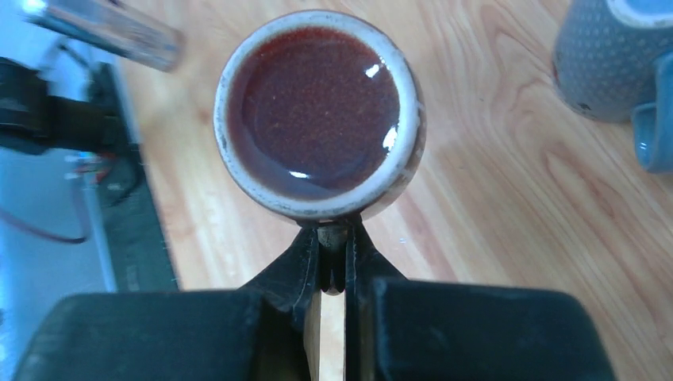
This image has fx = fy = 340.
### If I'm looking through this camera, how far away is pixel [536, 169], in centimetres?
Maybe 20.2cm.

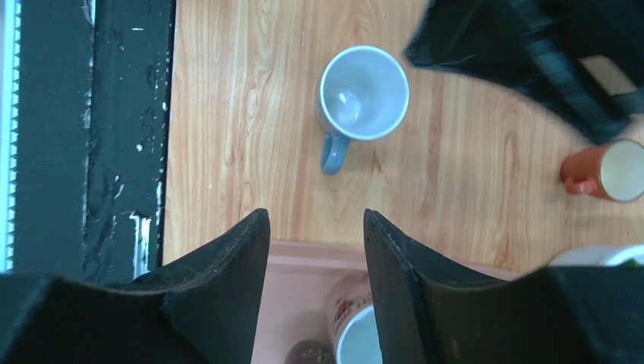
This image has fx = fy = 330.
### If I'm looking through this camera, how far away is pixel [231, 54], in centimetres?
Maybe 30.7cm.

